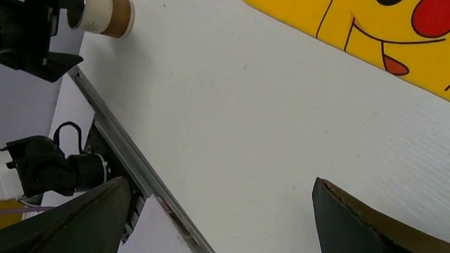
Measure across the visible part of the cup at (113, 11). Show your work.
Physical span ≈ 8.8 cm
Opposite edges: (76, 3), (134, 16)
Span in pixels = √((134 − 76)² + (16 − 3)²) = 59 px
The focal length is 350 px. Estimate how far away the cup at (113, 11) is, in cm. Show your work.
Distance from the camera = focal length × physical span / span in pixels = 350 × 8.8 / 59 = 52.2 cm
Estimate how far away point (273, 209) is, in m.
0.36
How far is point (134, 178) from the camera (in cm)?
54.8
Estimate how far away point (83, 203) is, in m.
0.11
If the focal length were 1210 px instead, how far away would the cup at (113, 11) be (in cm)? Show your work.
Distance from the camera = focal length × physical span / span in pixels = 1210 × 8.8 / 59 = 180.5 cm
